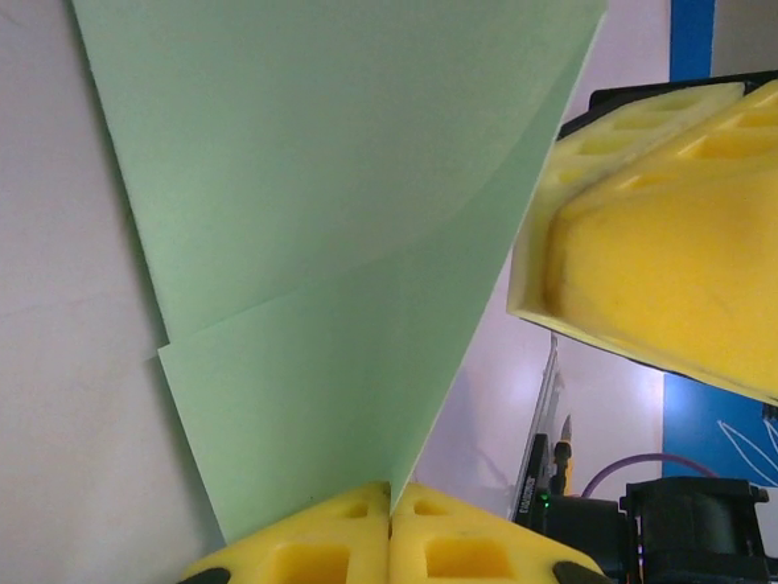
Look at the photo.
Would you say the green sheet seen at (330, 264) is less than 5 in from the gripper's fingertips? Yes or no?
Yes.

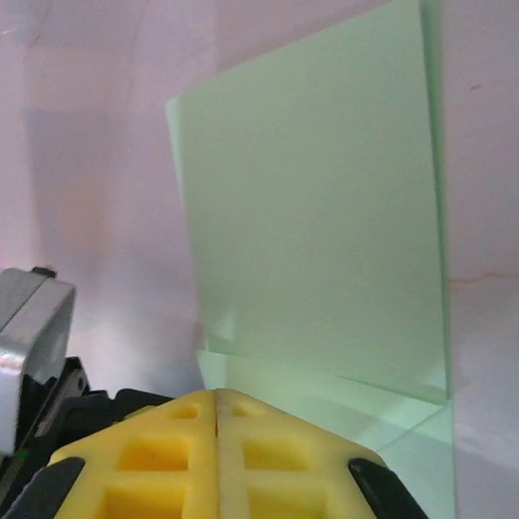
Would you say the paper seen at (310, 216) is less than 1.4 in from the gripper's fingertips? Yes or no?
No.

